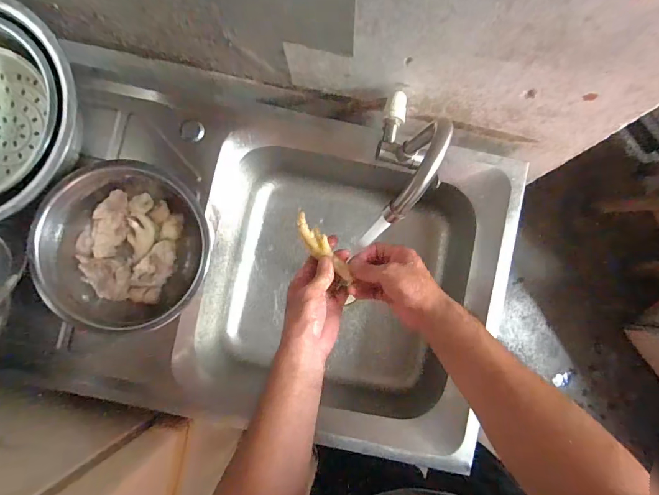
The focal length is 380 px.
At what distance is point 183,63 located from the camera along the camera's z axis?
622mm

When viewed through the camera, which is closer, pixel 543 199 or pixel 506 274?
pixel 506 274

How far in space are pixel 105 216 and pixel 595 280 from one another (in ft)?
5.90

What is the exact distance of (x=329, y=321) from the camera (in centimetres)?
47.5

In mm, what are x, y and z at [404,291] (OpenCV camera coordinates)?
(84, 50, 417)

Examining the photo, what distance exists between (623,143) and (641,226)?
0.36m

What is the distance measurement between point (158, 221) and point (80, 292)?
151 millimetres

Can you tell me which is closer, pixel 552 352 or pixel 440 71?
pixel 440 71

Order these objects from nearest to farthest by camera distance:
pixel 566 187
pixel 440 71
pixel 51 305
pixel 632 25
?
1. pixel 632 25
2. pixel 440 71
3. pixel 51 305
4. pixel 566 187

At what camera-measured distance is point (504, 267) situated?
1.926 feet

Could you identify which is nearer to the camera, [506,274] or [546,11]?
[546,11]

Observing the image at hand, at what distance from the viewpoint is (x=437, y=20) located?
0.40 m

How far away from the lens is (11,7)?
54.5cm

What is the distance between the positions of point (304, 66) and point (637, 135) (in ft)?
5.06

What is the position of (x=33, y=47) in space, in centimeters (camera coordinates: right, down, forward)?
(-40.4, -27.2, 55.3)

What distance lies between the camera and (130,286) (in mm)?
582

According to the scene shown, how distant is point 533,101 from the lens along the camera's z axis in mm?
493

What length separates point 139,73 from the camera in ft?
2.08

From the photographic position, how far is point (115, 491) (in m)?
0.44

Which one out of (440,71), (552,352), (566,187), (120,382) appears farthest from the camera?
(566,187)

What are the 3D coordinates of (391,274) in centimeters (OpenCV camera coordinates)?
(7.1, 3.2, 42.8)

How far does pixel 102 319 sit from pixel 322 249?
0.35 m

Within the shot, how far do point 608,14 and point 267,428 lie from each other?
1.666 ft
